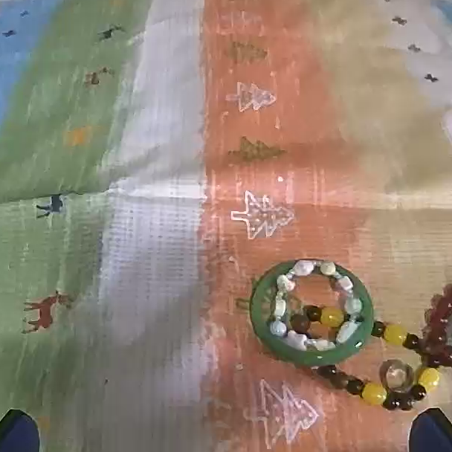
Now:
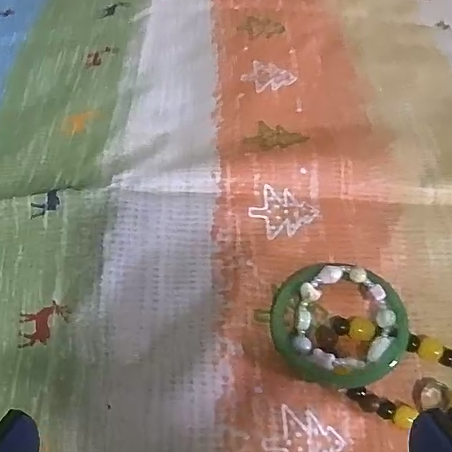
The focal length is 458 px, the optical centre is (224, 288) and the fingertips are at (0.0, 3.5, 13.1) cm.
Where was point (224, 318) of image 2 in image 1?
[209, 305]
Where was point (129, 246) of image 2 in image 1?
[125, 243]
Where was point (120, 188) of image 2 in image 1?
[117, 193]
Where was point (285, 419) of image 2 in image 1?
[263, 392]
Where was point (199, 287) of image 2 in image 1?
[187, 279]
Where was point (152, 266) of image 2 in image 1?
[145, 261]
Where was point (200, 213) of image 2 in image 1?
[188, 216]
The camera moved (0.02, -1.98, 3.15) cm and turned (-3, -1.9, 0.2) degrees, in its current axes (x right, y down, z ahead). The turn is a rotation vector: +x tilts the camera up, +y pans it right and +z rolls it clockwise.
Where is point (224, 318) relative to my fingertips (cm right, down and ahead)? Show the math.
Same point in image 1: (209, 305)
Lens distortion: small
With the camera's turn undone = (209, 305) rotated by (3, 1.9, -0.2) degrees = (224, 281)
Parallax in y = 281 - 318 = -37 px
Pixels from centre = 281 - 288 = -7 px
Depth = (focal length * move down - pixels from centre * move ahead) / parallax = (458 * (-1.98) - (-7) * 3.15) / (-37) = (-906.84 - (-22.05)) / (-37) = -884.79 / (-37) = 23.9 cm
Right of the camera = (x - centre x) * depth / focal length = (224 - 224) * 23.9 / 458 = 0.0 cm
Down from the camera = (y - centre y) * depth / focal length = (318 - 288) * 23.9 / 458 = 1.6 cm
From the fingertips = (right, down, depth) - fingertips = (0.0, 1.6, 23.9) - (0.0, 3.5, 13.1) = (0.0, -1.9, 10.8) cm
Between the fingers? no
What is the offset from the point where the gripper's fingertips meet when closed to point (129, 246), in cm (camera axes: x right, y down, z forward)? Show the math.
Same point in image 1: (125, 243)
Lens distortion: small
With the camera's turn undone = (125, 243) rotated by (3, 1.9, -0.2) degrees = (140, 219)
Parallax in y = 219 - 246 = -27 px
Pixels from centre = 219 - 288 = -69 px
Depth = (focal length * move down - pixels from centre * move ahead) / parallax = (458 * (-1.98) - (-69) * 3.15) / (-27) = (-906.84 - (-217.35)) / (-27) = -689.49 / (-27) = 25.5 cm
Right of the camera = (x - centre x) * depth / focal length = (129 - 224) * 25.5 / 458 = -5.3 cm
Down from the camera = (y - centre y) * depth / focal length = (246 - 288) * 25.5 / 458 = -2.3 cm
From the fingertips = (right, down, depth) - fingertips = (-5.3, -2.3, 25.5) - (0.0, 3.5, 13.1) = (-5.3, -5.8, 12.4) cm
Between the fingers? no
